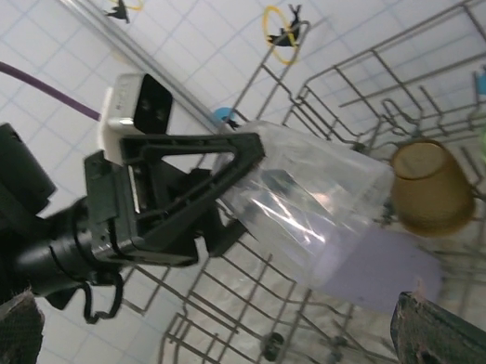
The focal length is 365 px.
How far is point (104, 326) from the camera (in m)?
0.749
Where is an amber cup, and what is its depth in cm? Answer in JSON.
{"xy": [432, 185], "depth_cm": 31.7}
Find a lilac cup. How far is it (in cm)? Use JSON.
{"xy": [381, 269], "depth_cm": 31.1}
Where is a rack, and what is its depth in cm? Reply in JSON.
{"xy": [344, 77], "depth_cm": 55.4}
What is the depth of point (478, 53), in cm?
43.6
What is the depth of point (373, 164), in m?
0.186
